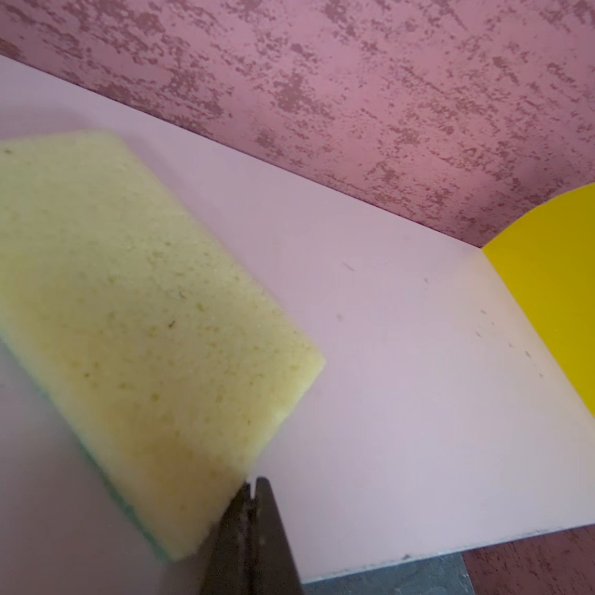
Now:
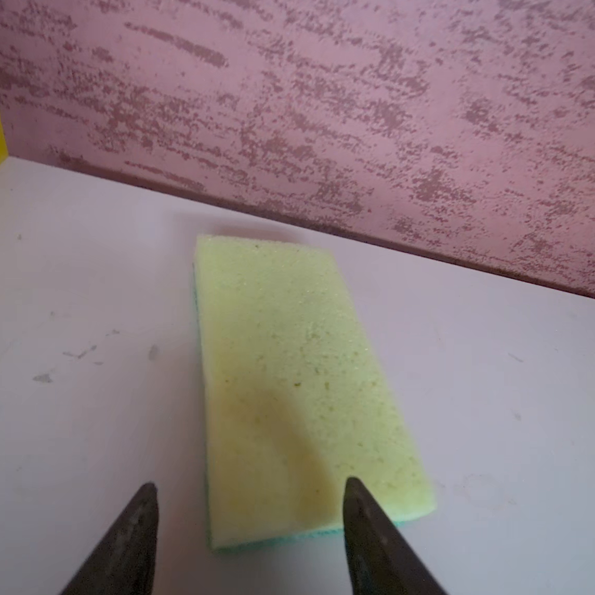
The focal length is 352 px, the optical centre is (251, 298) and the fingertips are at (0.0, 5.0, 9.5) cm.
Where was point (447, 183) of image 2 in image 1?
[308, 92]
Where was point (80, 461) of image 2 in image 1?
out of view
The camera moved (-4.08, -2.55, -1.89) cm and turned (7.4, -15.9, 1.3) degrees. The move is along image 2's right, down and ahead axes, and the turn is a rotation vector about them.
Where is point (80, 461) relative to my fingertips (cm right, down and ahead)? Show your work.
Same point in image 1: out of view, so can't triangulate
Depth ≈ 11.1 cm
Right of the camera ≈ -5.4 cm
Down from the camera ≈ 4.8 cm
From the fingertips = (right, down, depth) - fingertips = (-5.4, 4.8, 11.1) - (0.0, 5.0, 9.5) = (-5.4, -0.2, 1.6) cm
Would closing now pinch that exact spot? no
